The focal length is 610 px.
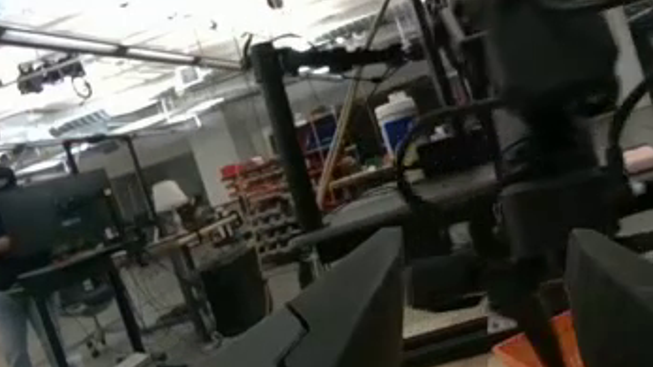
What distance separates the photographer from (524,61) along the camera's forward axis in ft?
0.963

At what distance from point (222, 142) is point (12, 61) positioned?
1.583m

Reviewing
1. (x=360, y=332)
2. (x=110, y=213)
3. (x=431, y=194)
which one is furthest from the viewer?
(x=110, y=213)

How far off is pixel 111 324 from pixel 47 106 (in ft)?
5.985

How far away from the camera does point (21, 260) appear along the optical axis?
3660 mm

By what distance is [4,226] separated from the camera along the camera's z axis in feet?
11.904

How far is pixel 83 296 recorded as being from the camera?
392.7 cm

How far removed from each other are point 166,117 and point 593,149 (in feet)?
15.277

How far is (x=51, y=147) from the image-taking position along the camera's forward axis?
4.856 metres

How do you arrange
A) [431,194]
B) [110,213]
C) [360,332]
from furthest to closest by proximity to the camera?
[110,213]
[431,194]
[360,332]

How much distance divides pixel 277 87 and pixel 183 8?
3.841m

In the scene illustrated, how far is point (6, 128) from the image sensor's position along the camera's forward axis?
4.853 meters

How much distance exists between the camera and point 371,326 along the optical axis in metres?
0.076

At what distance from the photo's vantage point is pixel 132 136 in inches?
185.34

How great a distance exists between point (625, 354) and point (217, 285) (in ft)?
12.130

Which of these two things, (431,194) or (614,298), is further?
(431,194)

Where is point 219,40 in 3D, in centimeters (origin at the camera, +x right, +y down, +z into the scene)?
(-79.3, -109.5, 479.1)

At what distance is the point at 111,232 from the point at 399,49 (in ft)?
9.470

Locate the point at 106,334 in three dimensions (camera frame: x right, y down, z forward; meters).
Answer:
(-1.278, 0.888, 3.947)

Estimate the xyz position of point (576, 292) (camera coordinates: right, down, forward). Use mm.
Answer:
(40, 18, 94)

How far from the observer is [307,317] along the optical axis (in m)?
0.073

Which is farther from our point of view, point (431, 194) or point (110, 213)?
point (110, 213)
